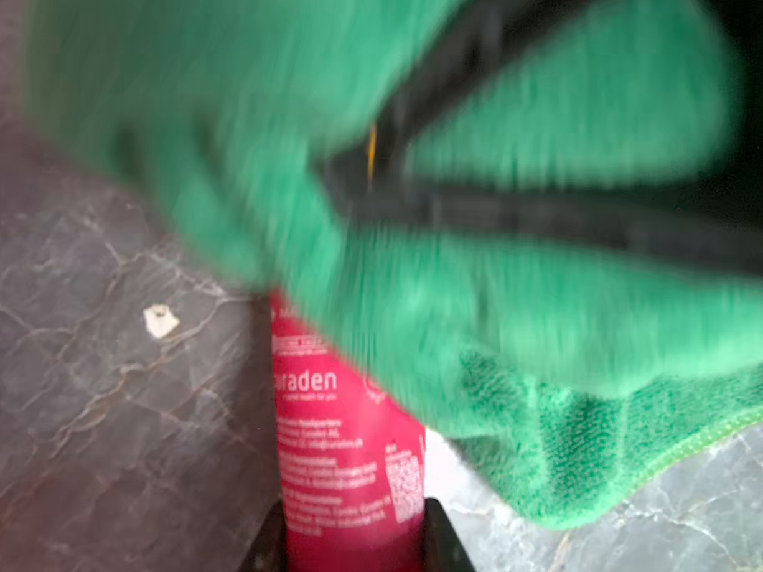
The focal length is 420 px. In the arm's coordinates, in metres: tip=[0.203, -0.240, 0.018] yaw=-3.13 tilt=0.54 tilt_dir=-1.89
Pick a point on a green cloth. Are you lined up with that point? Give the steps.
Green cloth: pixel (564, 325)
Where the gripper would land: (356, 521)
Offset right in the picture ≈ 0.028 m
Offset up in the picture ≈ 0.043 m
Picture right, in the arm's axes = (cos(yaw), sin(yaw)) = (cos(-3.13), sin(-3.13)) = (-1.000, -0.012)
Picture up, in the arm's axes = (-sin(yaw), cos(yaw)) = (0.012, -1.000)
Move = offset right × picture right + offset up × picture up = 0.028 × (-1.000, -0.012) + 0.043 × (0.012, -1.000) = (-0.027, -0.043) m
New position = tip + move = (0.203, -0.240) + (-0.027, -0.043) = (0.176, -0.283) m
Length of the move = √((-0.027)² + (-0.043)²) = 0.051 m
Lined up (within 0.02 m)? 0.051 ≥ 0.02, so no
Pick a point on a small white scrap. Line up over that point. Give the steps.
Small white scrap: pixel (162, 320)
Where the gripper would land: (356, 521)
Offset right in the picture ≈ -0.044 m
Offset up in the picture ≈ 0.043 m
Picture right, in the arm's axes = (cos(yaw), sin(yaw)) = (cos(-3.13), sin(-3.13)) = (-1.000, -0.012)
Picture up, in the arm's axes = (-sin(yaw), cos(yaw)) = (0.012, -1.000)
Move = offset right × picture right + offset up × picture up = -0.044 × (-1.000, -0.012) + 0.043 × (0.012, -1.000) = (0.045, -0.042) m
New position = tip + move = (0.203, -0.240) + (0.045, -0.042) = (0.248, -0.282) m
Length of the move = √(0.045² + (-0.042)²) = 0.062 m
Lined up before the move (within 0.02 m)? 0.062 ≥ 0.02, so no
